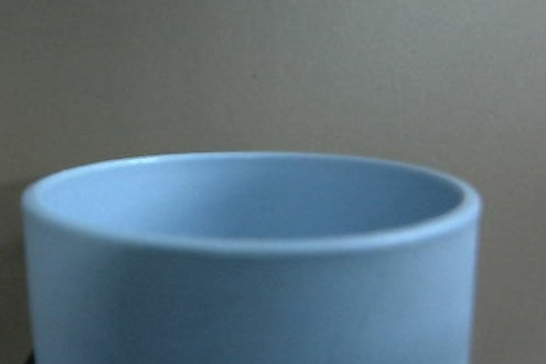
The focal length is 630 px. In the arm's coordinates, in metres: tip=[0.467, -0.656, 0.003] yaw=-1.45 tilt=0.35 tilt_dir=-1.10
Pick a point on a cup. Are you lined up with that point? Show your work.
Cup: pixel (223, 296)
Going straight down, the gripper lands at: (220, 338)
Error right in the image ≈ -0.027 m
Error up in the image ≈ 0.032 m
Image right, in the arm's axes = (cos(yaw), sin(yaw)) = (cos(-1.45), sin(-1.45)) = (0.121, -0.993)
Image up, in the arm's axes = (-sin(yaw), cos(yaw)) = (0.993, 0.121)
Move = error right × image right + error up × image up = -0.027 × (0.121, -0.993) + 0.032 × (0.993, 0.121) = (0.029, 0.031) m
New position = tip + move = (0.467, -0.656) + (0.029, 0.031) = (0.496, -0.625) m
Distance to move = √(0.029² + 0.031²) = 0.042 m
Lined up (within 0.02 m)? 0.042 ≥ 0.02, so no
